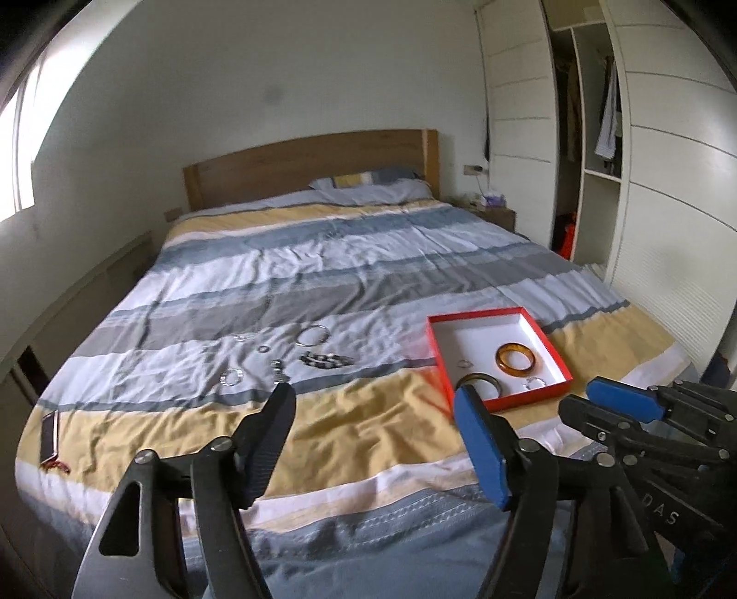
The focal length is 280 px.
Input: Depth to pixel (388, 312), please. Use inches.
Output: 24.0 inches
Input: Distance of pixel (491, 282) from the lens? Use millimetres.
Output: 692 millimetres
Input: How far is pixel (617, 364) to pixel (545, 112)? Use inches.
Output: 66.4 inches
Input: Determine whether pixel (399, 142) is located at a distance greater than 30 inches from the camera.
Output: yes
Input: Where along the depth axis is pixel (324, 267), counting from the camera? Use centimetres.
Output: 84.6 centimetres
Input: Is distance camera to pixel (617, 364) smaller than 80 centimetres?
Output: yes
